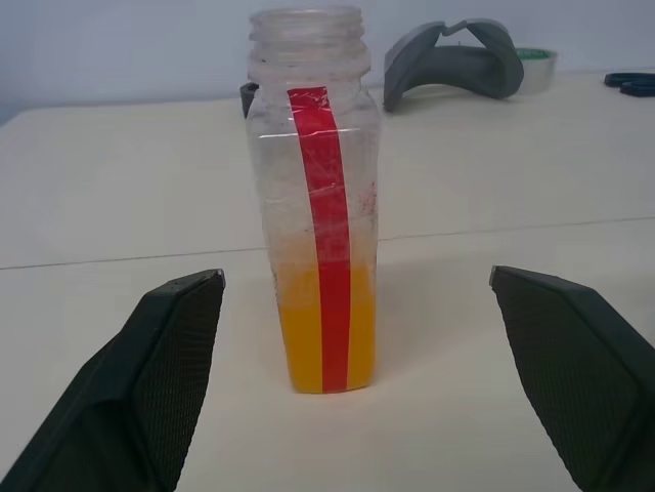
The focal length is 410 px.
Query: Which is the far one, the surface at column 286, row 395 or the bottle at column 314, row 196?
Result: the surface at column 286, row 395
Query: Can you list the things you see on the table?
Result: Bottle, grey curved part, tape roll, dark-handled object
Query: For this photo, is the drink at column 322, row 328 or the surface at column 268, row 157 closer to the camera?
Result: the surface at column 268, row 157
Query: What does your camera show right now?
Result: A clear bottle with some orange liquid and a red stripe stands on a white table between two dark gripper fingers, with a few other items behind it.
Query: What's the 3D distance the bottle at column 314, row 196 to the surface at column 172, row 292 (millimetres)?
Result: 69 millimetres
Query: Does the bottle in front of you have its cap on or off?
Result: The bottle's cap is off, leaving its top open.
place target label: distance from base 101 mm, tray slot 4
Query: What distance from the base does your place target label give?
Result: The label gives a distance of 101 mm from the base.
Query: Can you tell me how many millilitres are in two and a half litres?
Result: Two and a half litres is 2500 millilitres.
